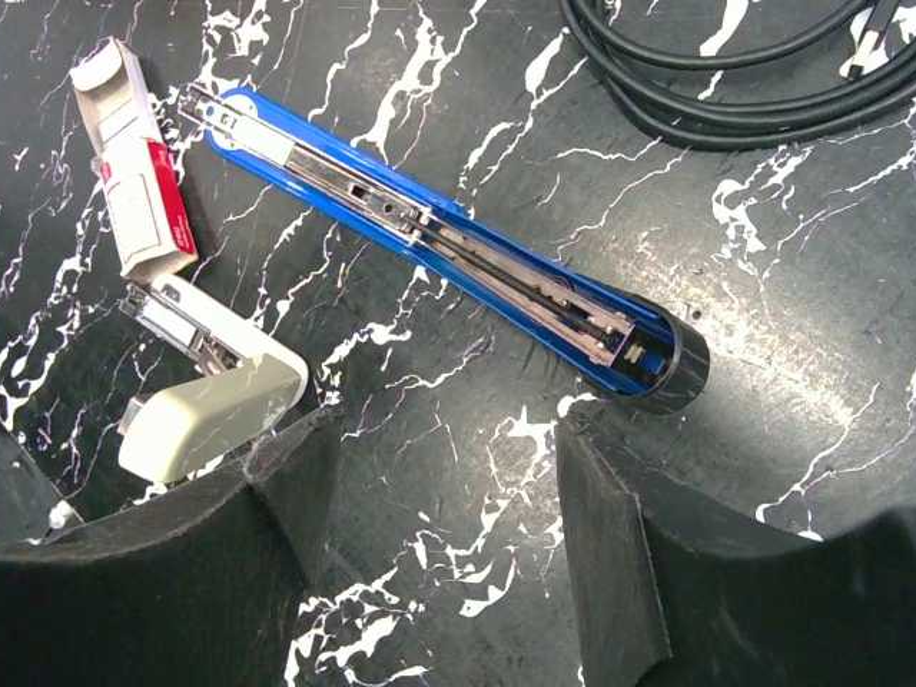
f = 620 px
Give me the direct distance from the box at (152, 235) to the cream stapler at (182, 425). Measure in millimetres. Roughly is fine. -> 160 mm.
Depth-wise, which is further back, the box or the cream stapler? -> The box.
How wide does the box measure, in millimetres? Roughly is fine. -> 36 mm.
